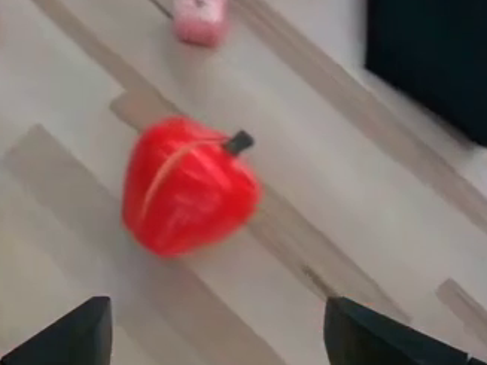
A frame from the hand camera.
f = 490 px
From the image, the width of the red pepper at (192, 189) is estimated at 5.6 centimeters.
